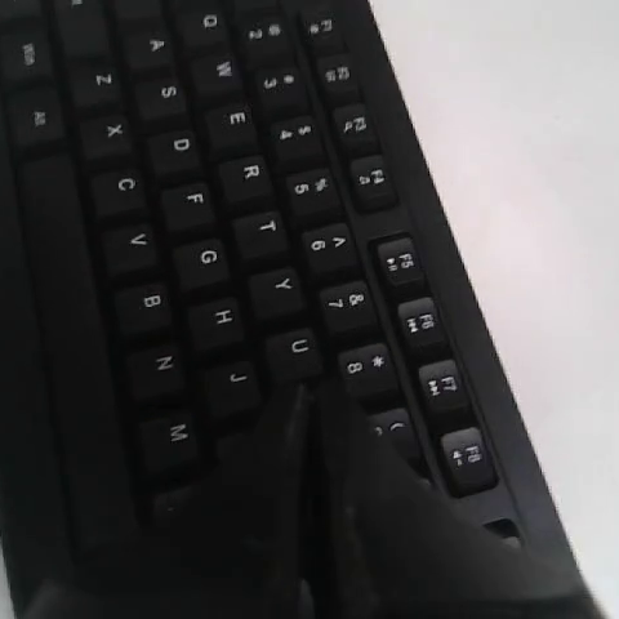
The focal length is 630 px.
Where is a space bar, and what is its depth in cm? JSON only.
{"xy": [76, 360], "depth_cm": 17.6}
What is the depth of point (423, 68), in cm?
22.8
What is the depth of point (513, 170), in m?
0.219
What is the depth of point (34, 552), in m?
0.164
